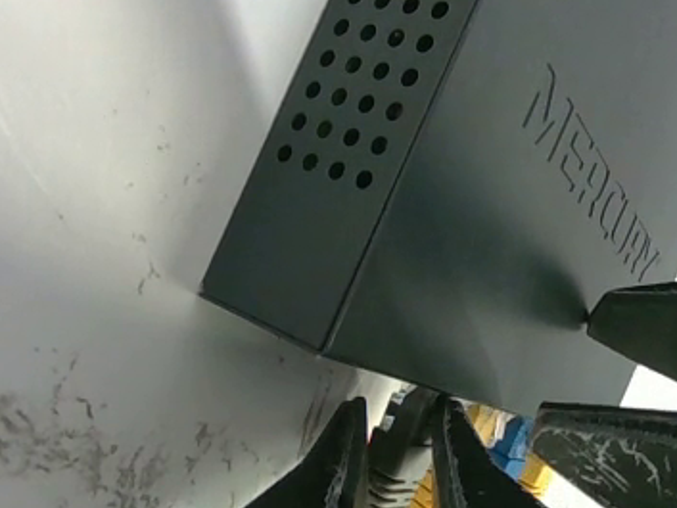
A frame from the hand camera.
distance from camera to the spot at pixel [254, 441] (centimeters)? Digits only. 13.3
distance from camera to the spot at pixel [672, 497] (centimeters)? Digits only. 12.6
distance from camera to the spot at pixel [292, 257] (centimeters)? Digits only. 10.3
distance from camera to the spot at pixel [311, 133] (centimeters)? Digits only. 10.7
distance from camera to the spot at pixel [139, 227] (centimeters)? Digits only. 10.1
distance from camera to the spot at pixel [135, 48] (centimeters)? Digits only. 9.3
